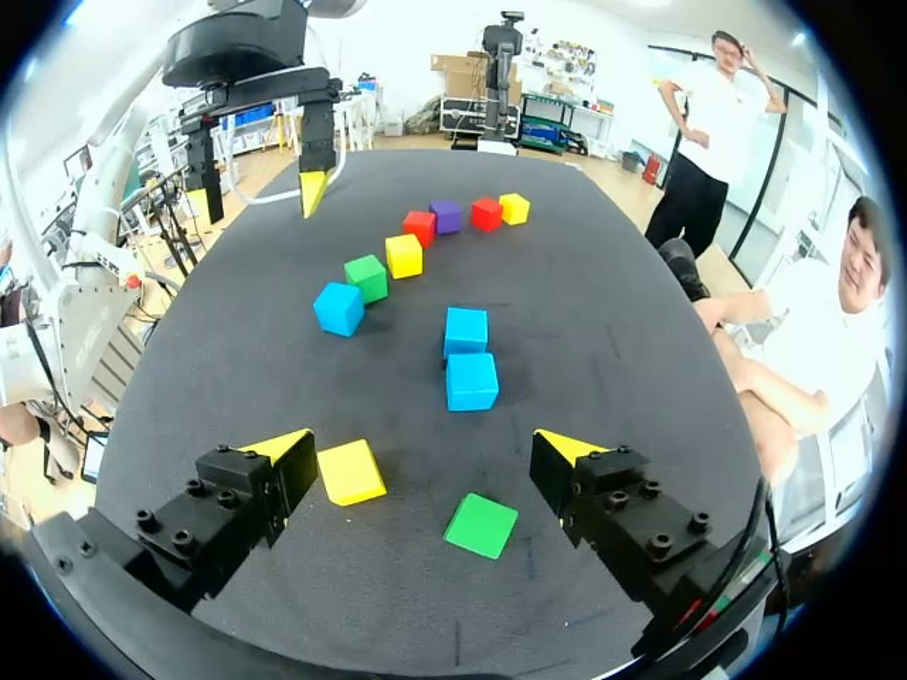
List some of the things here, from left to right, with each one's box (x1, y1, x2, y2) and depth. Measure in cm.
1. blue cube: [313, 282, 364, 337]; 22.3 cm
2. yellow cube: [317, 439, 387, 506]; 14.4 cm
3. green cube: [344, 255, 388, 305]; 25.1 cm
4. yellow cube: [385, 234, 422, 279]; 27.4 cm
5. red cube: [402, 211, 436, 248]; 30.6 cm
6. purple cube: [429, 201, 463, 234]; 33.2 cm
7. green cube: [444, 493, 519, 560]; 12.8 cm
8. blue cube: [444, 307, 489, 358]; 21.3 cm
9. cardboard box: [445, 71, 522, 106]; 276.6 cm
10. blue cube: [446, 353, 499, 412]; 18.7 cm
11. red cube: [472, 197, 503, 231]; 33.8 cm
12. yellow cube: [499, 193, 530, 225]; 35.6 cm
13. red fire extinguisher: [642, 153, 660, 184]; 312.8 cm

